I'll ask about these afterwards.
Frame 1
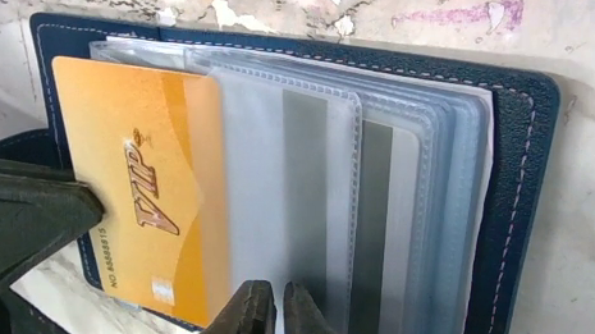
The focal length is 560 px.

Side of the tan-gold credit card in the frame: left.
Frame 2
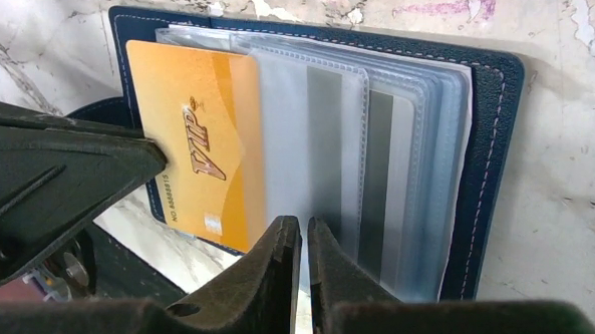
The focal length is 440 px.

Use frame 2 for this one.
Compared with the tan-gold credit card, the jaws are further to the right in the image.
